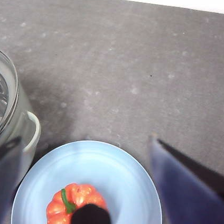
side offset from the jaws to the plate at pixel (119, 177)	5 cm to the right
the plate at pixel (119, 177) depth along approach from the jaw tips	18 cm
